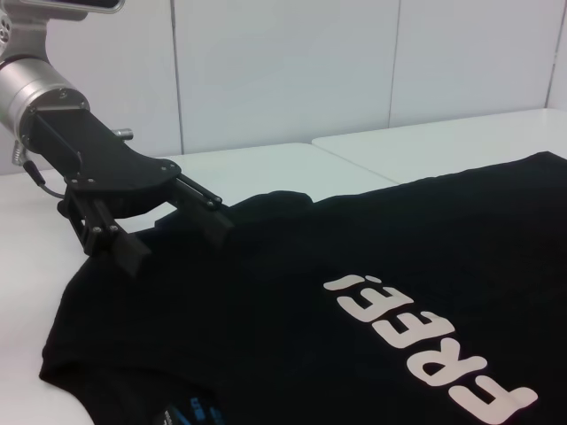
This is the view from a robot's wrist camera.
What's the front-to-back distance from point (23, 386) to point (157, 51), relative to the camera in inches? Answer in JSON. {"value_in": 16.5}
What's the front-to-back distance from point (138, 399) to point (205, 336), relative to the camera in inches? Answer in JSON. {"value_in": 2.5}
What's the spatial distance between point (23, 386) and point (138, 399) in inches? Answer in JSON. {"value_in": 3.1}
How far would I have to move to get from point (418, 404) to point (157, 51) in a straight line in inches? Answer in JSON. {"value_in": 24.0}
At what distance from the camera does point (418, 404) appear in inches? Answer in JSON. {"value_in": 12.3}
What's the as-the-crow-flies distance from point (107, 356) to point (205, 336) in inches? Answer in JSON. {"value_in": 2.5}
what depth is point (55, 332) at
I need it in inches. Answer in JSON. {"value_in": 14.6}
